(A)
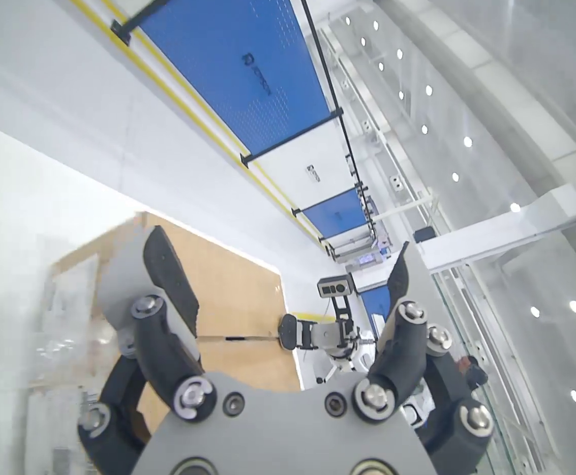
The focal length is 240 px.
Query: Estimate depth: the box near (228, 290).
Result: about 1.0 ft
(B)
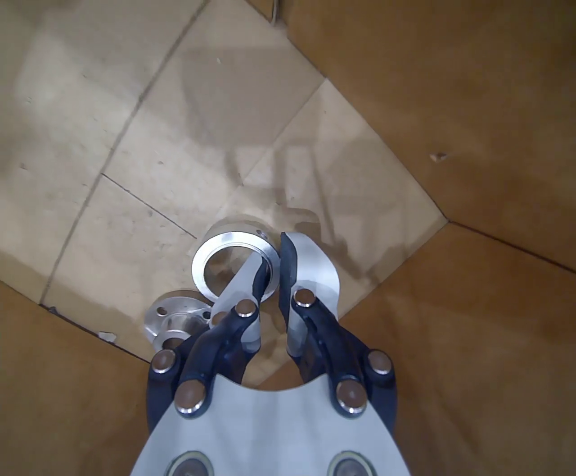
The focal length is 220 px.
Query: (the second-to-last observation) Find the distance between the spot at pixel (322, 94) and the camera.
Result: about 7.1 ft
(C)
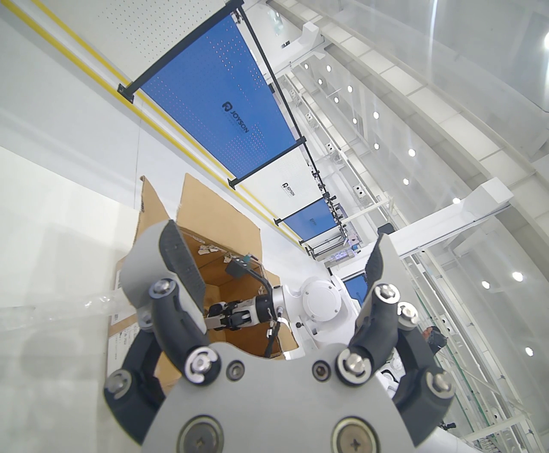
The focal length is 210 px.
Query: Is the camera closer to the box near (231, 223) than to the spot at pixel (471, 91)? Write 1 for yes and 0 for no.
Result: 1
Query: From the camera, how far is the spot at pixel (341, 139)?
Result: about 29.8 ft
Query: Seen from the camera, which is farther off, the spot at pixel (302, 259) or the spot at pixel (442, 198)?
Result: the spot at pixel (442, 198)
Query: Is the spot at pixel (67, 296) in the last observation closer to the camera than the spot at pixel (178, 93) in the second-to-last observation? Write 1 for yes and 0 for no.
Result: 0
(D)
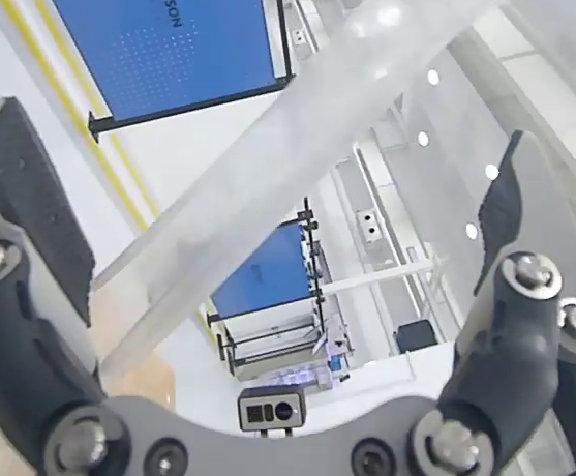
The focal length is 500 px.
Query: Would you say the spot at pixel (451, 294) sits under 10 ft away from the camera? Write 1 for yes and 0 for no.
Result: 0
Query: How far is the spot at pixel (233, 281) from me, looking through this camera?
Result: about 14.7 ft
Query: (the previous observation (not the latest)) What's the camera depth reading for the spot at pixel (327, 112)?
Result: about 31.8 ft
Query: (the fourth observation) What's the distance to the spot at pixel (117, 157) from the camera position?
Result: about 9.5 ft
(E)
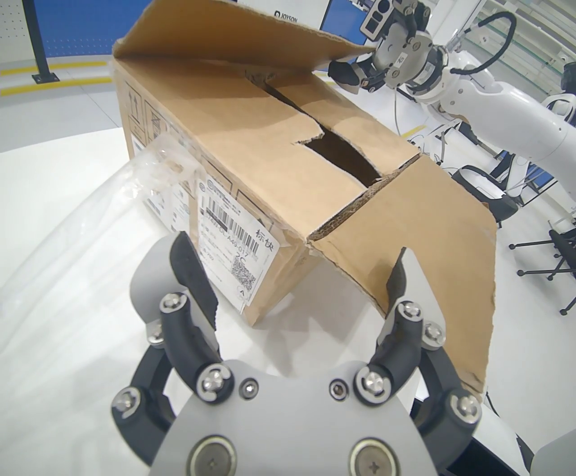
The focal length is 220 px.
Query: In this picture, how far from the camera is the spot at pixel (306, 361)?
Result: about 0.8 ft
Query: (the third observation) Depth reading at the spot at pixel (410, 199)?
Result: about 26.7 ft
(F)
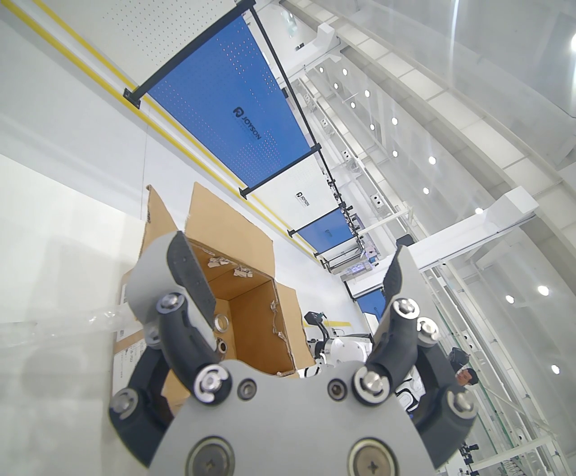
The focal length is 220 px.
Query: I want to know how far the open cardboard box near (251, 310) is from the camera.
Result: about 1.9 ft
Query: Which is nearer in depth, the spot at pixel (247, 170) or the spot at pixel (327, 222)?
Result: the spot at pixel (247, 170)
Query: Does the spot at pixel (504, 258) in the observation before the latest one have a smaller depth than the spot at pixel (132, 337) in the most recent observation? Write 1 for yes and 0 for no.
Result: 0
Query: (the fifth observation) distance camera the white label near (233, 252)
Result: about 0.6 ft
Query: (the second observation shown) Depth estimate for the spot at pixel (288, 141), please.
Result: about 0.4 ft
